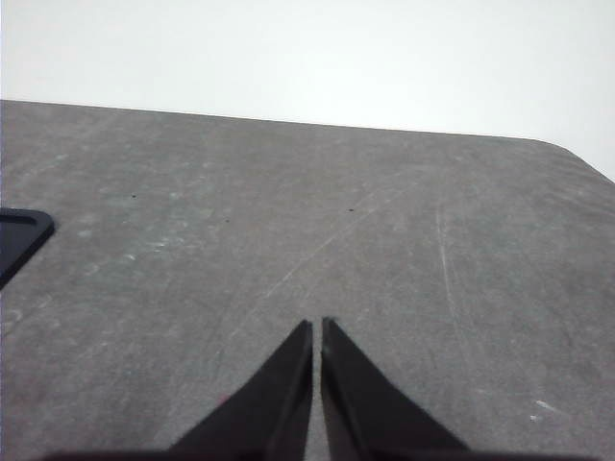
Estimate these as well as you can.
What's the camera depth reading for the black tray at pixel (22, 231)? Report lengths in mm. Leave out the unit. 372
